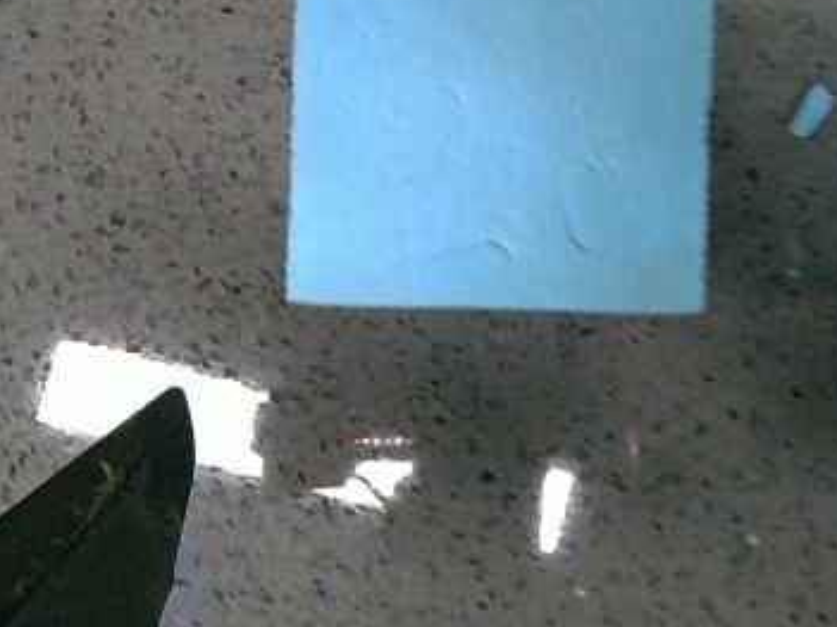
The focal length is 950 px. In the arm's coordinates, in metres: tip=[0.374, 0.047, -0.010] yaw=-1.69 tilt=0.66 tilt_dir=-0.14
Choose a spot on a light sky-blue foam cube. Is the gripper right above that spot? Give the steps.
Light sky-blue foam cube: pixel (501, 60)
Going straight down, the gripper lands at: (517, 375)
Gap right in the picture ≈ -0.006 m
Gap up in the picture ≈ 0.046 m
Picture right, in the arm's axes = (cos(yaw), sin(yaw)) = (cos(-1.69), sin(-1.69)) = (-0.119, -0.993)
Picture up, in the arm's axes = (-sin(yaw), cos(yaw)) = (0.993, -0.119)
Move = gap right × picture right + gap up × picture up = -0.006 × (-0.119, -0.993) + 0.046 × (0.993, -0.119) = (0.046, 0.000) m
New position = tip + move = (0.374, 0.047) + (0.046, 0.000) = (0.420, 0.047) m
Distance to move = √(0.046² + 0.000²) = 0.046 m
Lined up (within 0.02 m)? 0.046 ≥ 0.02, so no
